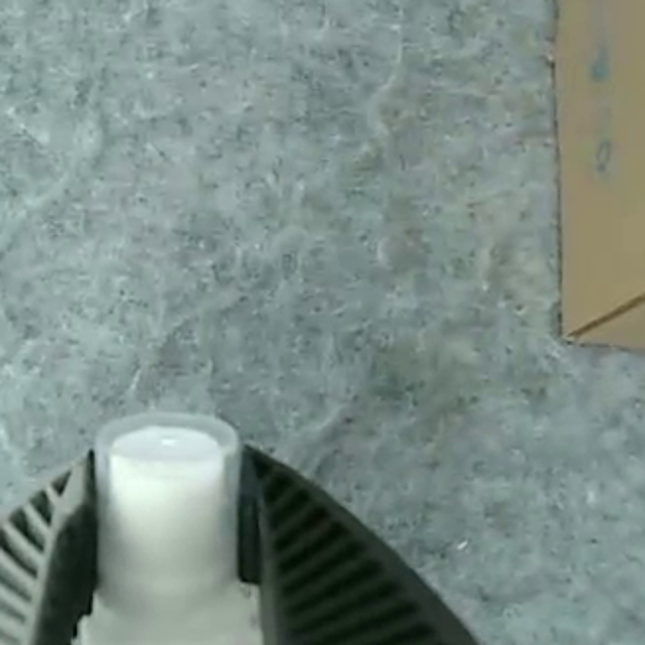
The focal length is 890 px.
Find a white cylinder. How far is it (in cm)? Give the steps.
Location: (166, 634)
Edges: (98, 592), (246, 600)
Apparent size = sqrt((246 - 98)**2 + (600 - 592)**2) = 148 px
Physical size ~ 2.1 cm
Depth = focal length * physical size / apparent size = 890 * 2.1 / 148 = 12.6 cm
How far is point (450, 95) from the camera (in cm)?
22.5
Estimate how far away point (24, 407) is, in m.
0.206
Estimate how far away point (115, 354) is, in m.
0.210
